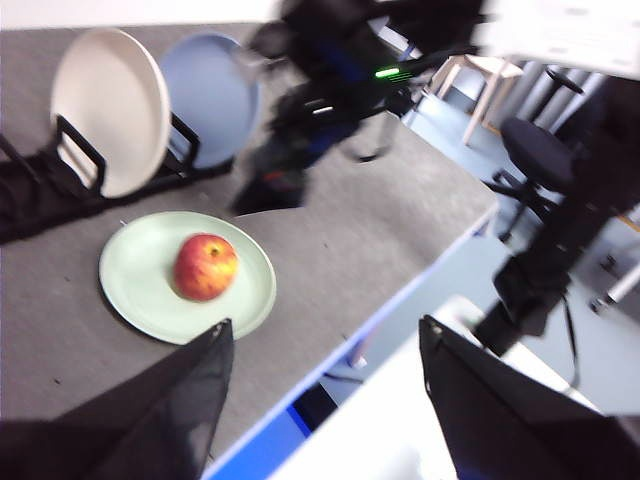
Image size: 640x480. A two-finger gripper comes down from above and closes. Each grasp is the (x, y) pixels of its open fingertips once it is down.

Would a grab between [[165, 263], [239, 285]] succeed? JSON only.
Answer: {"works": true}

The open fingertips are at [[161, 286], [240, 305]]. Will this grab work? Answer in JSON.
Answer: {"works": false, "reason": "slips"}

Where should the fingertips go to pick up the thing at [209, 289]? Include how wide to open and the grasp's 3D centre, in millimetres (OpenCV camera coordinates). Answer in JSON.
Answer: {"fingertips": [[167, 258], [242, 278]], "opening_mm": 90, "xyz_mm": [-146, 34, 546]}

